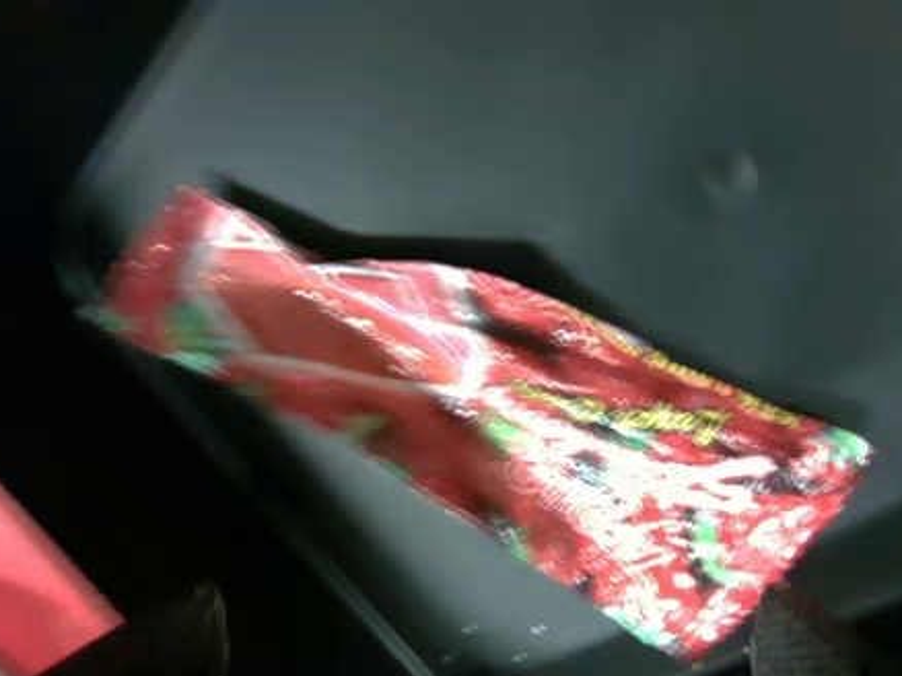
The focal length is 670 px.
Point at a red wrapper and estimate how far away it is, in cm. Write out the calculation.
Location: (655, 485)
Edges: (125, 256), (794, 558)
Size in the image = √((794 - 125)² + (558 - 256)²) = 734 px
Physical size ≈ 14.3 cm
Depth = focal length · physical size / size in the image = 670 · 14.3 / 734 = 13.1 cm
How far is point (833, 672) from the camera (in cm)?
7.3
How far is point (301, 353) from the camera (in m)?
0.130
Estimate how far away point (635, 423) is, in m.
0.119
